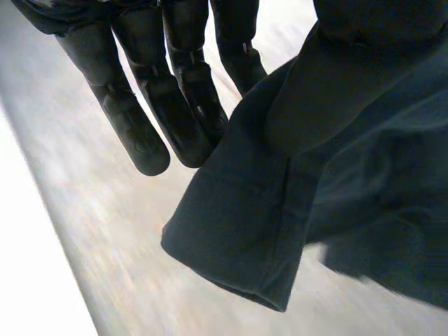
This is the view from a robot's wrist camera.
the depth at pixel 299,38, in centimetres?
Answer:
72.0
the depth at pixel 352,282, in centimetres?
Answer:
51.8
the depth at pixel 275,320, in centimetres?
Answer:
51.9
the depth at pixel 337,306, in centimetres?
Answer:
51.0
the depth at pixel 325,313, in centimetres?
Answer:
50.9
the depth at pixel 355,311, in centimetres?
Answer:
50.2
